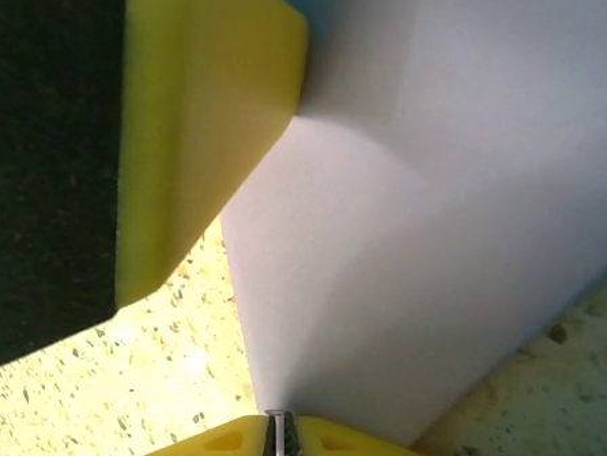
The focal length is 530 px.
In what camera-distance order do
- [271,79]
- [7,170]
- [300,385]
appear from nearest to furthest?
1. [7,170]
2. [271,79]
3. [300,385]

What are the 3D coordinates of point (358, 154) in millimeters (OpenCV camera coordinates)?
(7, -10, 72)

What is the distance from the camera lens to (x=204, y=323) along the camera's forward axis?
4.04 inches

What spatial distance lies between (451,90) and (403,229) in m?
0.018

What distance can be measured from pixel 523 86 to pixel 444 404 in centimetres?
4.3

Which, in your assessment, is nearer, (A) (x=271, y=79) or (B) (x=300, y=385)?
(A) (x=271, y=79)

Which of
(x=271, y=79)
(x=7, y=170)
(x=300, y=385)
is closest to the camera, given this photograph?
(x=7, y=170)

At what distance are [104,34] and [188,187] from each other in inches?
0.65

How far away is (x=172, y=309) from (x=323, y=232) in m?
0.044

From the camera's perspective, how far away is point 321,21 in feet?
0.231

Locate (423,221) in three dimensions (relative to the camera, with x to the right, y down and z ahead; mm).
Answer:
(15, -1, 69)

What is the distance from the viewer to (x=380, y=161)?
0.230 feet

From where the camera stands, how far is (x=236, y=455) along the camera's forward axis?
7.2 cm

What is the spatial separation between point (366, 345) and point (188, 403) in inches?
2.05

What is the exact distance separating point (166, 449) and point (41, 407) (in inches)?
4.55

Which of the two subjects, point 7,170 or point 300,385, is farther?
point 300,385

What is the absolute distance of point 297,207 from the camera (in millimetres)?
81

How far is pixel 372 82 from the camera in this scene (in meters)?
0.068

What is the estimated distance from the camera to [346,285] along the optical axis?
0.079 metres

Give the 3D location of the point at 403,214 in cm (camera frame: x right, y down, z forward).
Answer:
(1.3, -0.2, 7.0)

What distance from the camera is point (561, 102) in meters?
0.056

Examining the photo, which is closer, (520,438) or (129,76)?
(129,76)

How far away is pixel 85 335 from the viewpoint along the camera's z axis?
5.28 inches
